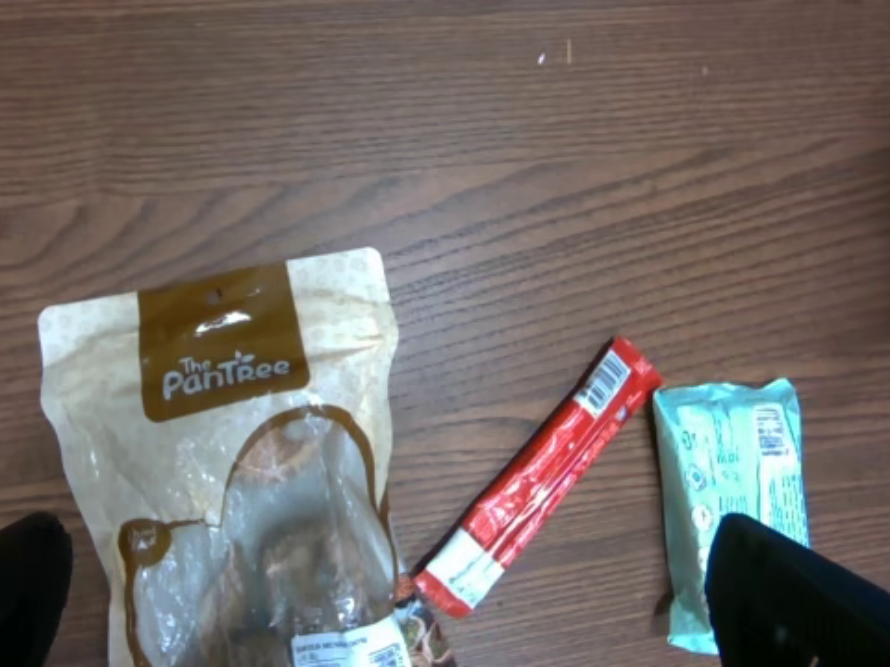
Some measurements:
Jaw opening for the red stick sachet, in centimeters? 3.0
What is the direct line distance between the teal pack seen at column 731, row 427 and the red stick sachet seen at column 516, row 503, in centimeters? 11.5
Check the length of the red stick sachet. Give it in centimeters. 15.7
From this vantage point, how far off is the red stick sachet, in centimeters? 28.7
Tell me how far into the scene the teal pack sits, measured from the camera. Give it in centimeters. 29.6
